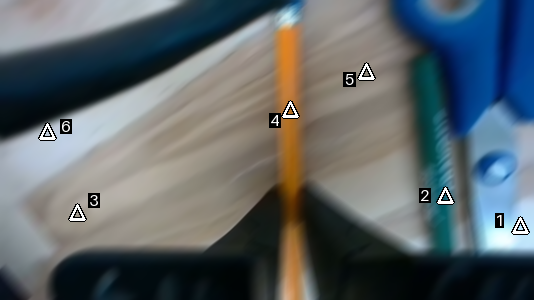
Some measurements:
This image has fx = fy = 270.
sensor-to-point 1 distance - 3.8 inches
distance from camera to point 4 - 3.4 inches
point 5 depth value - 3.4 inches
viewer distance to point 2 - 3.5 inches
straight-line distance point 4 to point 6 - 3.3 inches
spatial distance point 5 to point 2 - 2.0 inches
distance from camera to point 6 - 3.7 inches
